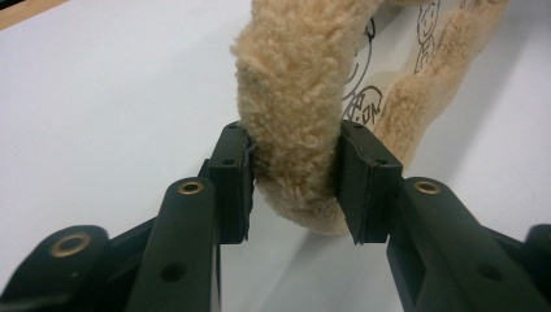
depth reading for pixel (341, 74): 8.4 cm
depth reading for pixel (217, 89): 22.3 cm
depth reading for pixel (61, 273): 5.2 cm
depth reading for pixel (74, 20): 29.6 cm
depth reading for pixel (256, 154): 9.7 cm
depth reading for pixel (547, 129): 19.0 cm
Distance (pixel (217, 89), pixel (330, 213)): 15.4 cm
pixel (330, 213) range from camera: 10.5 cm
